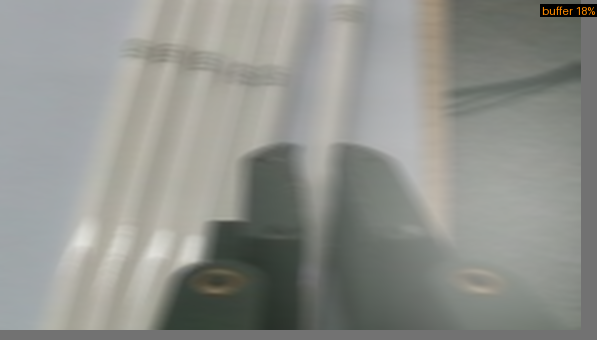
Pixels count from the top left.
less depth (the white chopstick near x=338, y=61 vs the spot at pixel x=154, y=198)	the spot at pixel x=154, y=198
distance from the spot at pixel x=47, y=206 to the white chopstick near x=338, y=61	2.9 inches
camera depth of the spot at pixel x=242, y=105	4.8 inches
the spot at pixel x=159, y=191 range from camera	4.5 inches
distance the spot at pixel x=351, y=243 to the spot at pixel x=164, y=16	3.1 inches
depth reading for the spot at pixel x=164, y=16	5.3 inches
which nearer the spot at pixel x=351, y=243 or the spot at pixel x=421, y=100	the spot at pixel x=351, y=243
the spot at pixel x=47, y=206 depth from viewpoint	4.7 inches
